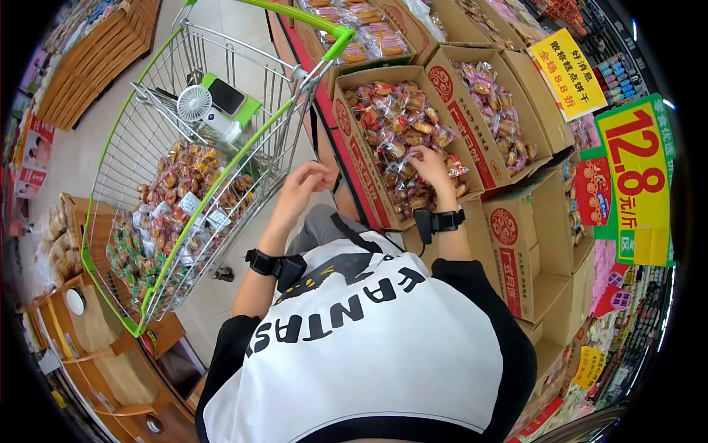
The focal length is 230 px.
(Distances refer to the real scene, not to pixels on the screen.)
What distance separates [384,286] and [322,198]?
114.6cm

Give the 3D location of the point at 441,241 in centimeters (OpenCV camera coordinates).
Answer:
(18.7, 5.9, 39.8)

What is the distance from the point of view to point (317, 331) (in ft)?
0.677

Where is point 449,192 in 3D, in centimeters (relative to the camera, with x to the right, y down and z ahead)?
(19.5, -3.3, 38.3)

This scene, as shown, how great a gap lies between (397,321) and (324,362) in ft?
0.254

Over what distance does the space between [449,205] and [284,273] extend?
0.311 meters

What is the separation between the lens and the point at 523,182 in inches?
19.58

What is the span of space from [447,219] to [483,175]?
23.3 cm

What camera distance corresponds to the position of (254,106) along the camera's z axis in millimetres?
545

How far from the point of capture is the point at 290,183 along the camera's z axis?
0.349 meters

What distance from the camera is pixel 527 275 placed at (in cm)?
42.6

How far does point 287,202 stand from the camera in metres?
0.342

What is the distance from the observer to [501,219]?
49.2 cm

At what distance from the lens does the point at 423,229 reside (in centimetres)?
42.1

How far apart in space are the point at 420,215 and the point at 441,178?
8.4cm

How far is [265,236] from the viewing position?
0.341 m

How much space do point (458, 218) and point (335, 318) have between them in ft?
0.942

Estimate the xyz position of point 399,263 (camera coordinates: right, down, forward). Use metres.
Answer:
(0.068, 0.064, 0.263)
